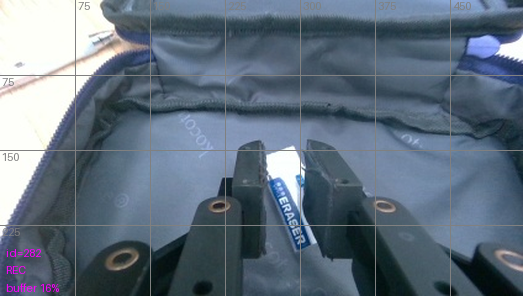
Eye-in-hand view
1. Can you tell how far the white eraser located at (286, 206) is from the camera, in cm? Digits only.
11.1
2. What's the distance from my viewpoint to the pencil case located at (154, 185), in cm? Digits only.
12.5
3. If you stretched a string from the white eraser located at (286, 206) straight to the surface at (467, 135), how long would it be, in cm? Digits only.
10.0
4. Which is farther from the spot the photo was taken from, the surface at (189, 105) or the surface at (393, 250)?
surface at (189, 105)
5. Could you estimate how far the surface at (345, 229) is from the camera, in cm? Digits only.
7.5
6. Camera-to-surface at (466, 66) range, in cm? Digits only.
12.6
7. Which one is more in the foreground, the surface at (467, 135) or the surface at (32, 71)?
surface at (467, 135)
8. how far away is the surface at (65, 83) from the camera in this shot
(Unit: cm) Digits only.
16.4
